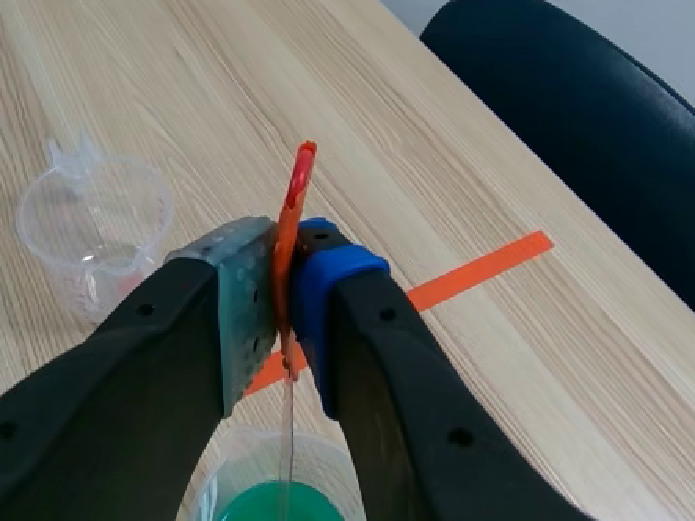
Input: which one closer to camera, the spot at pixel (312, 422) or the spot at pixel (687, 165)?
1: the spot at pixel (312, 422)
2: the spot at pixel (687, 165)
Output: 1
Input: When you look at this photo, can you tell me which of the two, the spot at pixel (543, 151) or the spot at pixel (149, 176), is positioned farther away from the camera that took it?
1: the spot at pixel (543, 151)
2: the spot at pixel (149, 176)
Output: 1
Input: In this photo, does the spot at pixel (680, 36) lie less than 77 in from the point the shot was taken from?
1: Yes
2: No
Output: 1
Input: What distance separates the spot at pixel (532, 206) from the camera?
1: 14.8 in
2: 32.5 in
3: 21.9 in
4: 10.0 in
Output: 3
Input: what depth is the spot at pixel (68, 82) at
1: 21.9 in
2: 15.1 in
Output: 1
